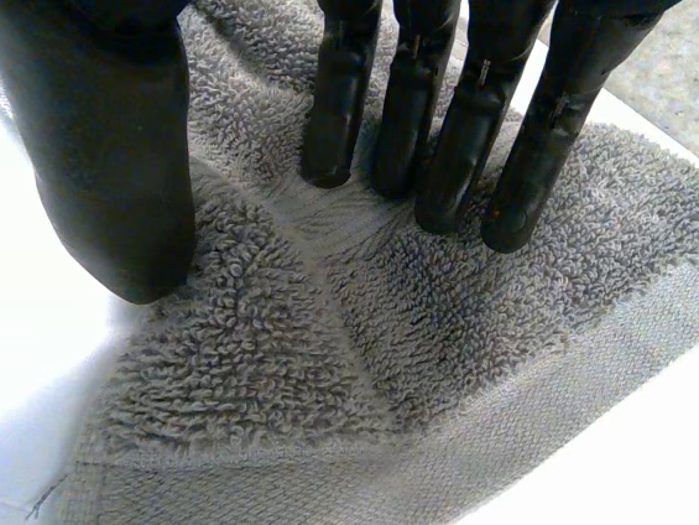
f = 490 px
What is the distance between the camera and point column 11, row 339?
a. 124 mm b. 266 mm
Answer:
b
How far off is point column 690, row 73 from whoever took this picture?
a. 916 mm b. 1494 mm c. 562 mm
Answer:
c
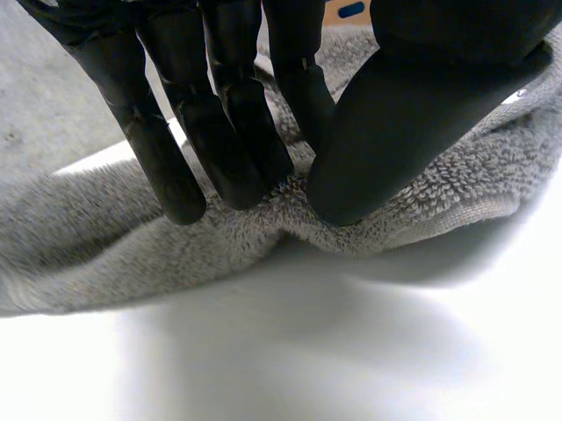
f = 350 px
What is the distance between the camera and point column 31, row 32?
a. 560 mm b. 261 mm c. 122 mm d. 57 mm
Answer:
a
How far off is point column 23, row 63 from whoever took this picture?
a. 2627 mm b. 255 mm c. 1207 mm d. 554 mm
Answer:
d
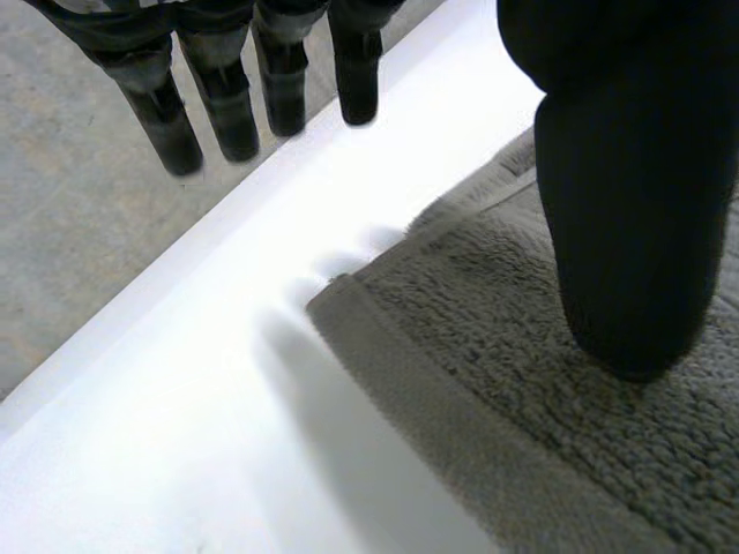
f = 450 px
What is the distance between the camera and point column 30, row 371?
a. 151 mm b. 503 mm c. 276 mm
Answer:
b
How far off is point column 274, row 200 from whoever took this picture?
a. 297 mm b. 457 mm c. 193 mm
Answer:
b
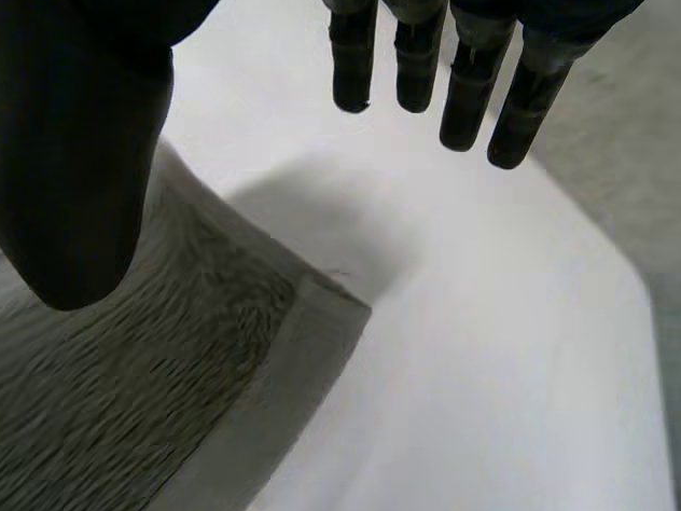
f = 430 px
What is the distance between the camera and point column 619, row 390?
a. 155 mm b. 71 mm c. 338 mm d. 33 mm
Answer:
c
How far off is point column 512, row 433 from whoever took this picture?
a. 492 mm b. 234 mm c. 339 mm
Answer:
b
